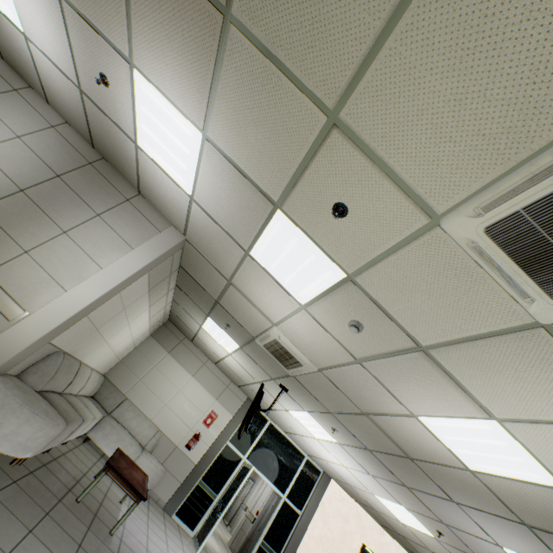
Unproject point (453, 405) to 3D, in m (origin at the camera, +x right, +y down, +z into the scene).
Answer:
(1.90, 1.39, 2.97)

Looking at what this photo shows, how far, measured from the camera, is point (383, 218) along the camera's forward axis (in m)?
2.12

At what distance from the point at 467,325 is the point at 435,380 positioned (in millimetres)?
952

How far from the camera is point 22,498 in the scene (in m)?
2.92

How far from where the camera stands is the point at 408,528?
273 inches

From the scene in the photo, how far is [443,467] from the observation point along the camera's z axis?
12.9 ft

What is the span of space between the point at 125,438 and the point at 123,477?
285cm

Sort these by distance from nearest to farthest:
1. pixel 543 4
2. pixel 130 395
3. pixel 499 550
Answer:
pixel 543 4
pixel 499 550
pixel 130 395

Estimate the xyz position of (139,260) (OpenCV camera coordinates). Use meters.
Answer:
(-1.97, -0.23, 3.97)

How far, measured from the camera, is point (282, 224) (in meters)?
2.83

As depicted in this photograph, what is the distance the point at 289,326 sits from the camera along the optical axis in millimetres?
4109

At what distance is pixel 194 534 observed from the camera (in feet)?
23.9

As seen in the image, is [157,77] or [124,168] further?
[124,168]

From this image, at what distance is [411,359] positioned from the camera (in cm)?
291

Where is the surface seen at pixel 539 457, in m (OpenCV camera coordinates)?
(2.55, 1.75, 2.68)

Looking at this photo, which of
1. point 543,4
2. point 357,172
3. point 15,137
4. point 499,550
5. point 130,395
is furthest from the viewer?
point 130,395

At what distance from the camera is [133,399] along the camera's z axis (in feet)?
24.6

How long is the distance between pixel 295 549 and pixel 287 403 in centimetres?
450

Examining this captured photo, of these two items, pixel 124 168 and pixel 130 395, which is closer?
pixel 124 168

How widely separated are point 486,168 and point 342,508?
1028cm

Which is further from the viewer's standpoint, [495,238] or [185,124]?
[185,124]

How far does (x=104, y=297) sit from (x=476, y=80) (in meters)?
4.22

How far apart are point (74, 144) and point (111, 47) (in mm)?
2176
